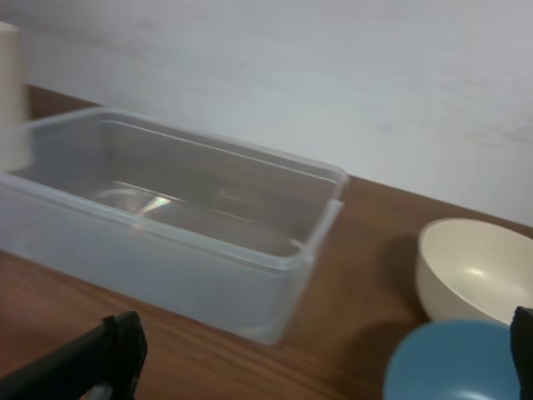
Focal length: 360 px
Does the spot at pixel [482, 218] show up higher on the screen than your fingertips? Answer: Yes.
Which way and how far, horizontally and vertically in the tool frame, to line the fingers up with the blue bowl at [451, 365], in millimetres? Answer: 100 millimetres right / 158 millimetres down.
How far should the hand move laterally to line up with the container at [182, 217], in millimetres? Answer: 170 millimetres left.
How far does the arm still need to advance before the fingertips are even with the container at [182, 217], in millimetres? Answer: About 320 millimetres.
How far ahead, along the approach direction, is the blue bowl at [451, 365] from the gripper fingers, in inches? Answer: About 4.9 inches.
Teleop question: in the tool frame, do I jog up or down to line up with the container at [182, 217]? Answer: Down.
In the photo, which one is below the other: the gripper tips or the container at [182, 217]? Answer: The gripper tips.
